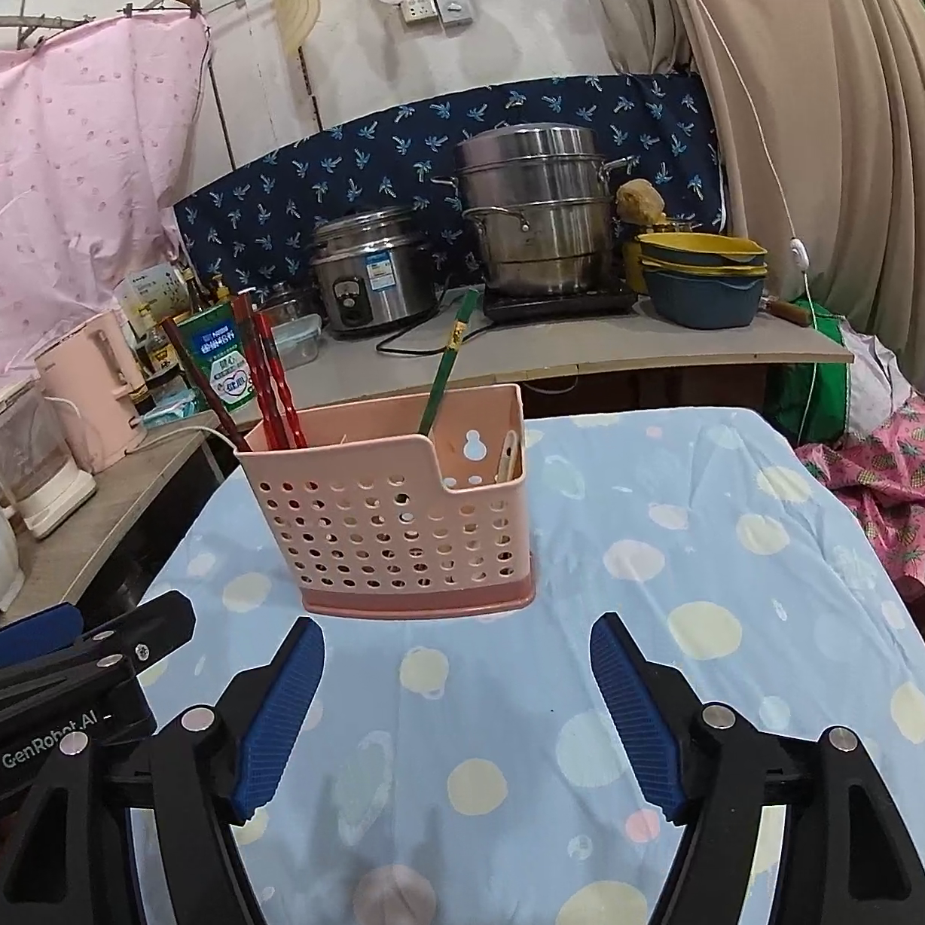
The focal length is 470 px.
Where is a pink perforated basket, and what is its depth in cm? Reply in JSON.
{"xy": [389, 521], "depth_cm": 29.2}
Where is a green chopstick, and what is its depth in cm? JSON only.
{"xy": [456, 338], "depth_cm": 26.1}
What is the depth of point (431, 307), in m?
0.939
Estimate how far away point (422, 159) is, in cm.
89.0
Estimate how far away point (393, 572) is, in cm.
31.9
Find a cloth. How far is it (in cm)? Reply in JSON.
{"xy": [460, 810], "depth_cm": 21.9}
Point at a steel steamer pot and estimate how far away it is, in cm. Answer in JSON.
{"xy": [531, 185], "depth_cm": 63.6}
